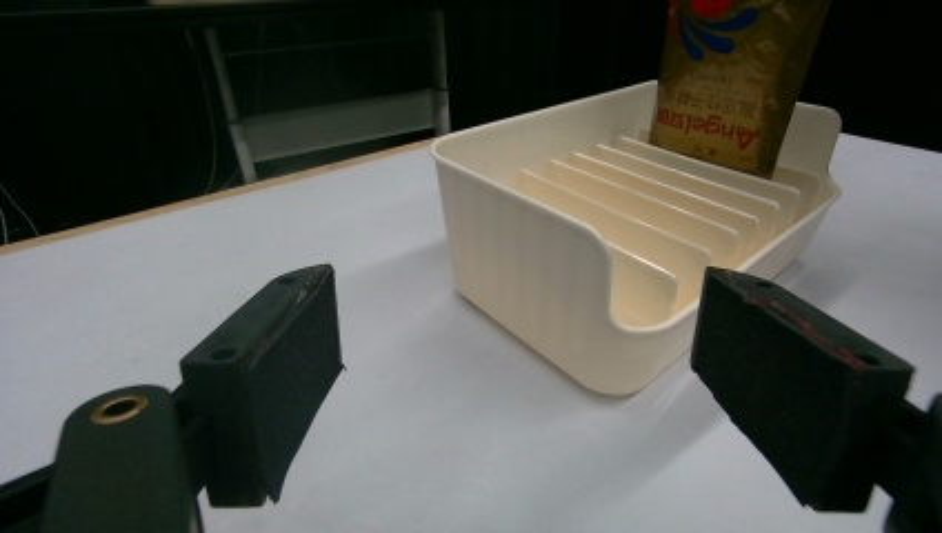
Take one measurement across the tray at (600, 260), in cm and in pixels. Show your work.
True size ≈ 24.4 cm
Edges: (456, 286), (836, 185)
Size in the image = √((836 − 456)² + (286 − 185)²) = 393 px
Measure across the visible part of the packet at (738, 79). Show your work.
True size ≈ 8.0 cm
Edges: (661, 68), (798, 89)
Size in the image = √((798 − 661)² + (89 − 68)²) = 139 px
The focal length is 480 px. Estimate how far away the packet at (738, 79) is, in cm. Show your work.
Depth = focal length × true size / size in the image = 480 × 8.0 / 139 = 27.6 cm
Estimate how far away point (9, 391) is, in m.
0.237
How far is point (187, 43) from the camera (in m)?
1.377
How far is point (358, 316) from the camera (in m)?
0.284
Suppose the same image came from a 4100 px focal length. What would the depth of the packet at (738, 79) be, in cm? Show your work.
Depth = focal length × true size / size in the image = 4100 × 8.0 / 139 = 236.0 cm
